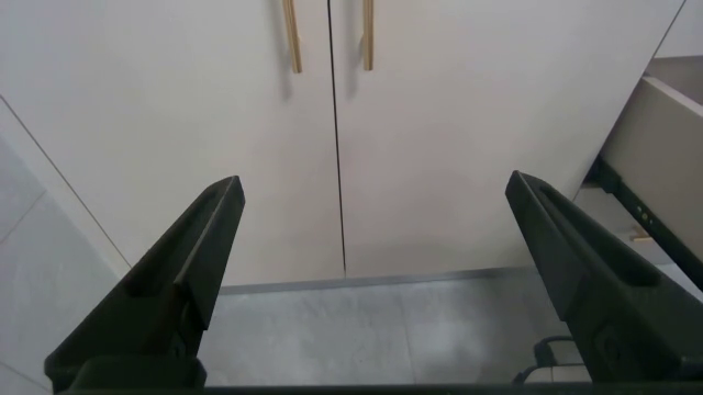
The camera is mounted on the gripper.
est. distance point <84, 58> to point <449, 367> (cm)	79.0
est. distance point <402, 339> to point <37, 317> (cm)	63.7
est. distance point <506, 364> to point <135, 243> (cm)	75.6
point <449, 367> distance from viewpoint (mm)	738
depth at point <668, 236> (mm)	472
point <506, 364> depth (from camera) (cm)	73.8
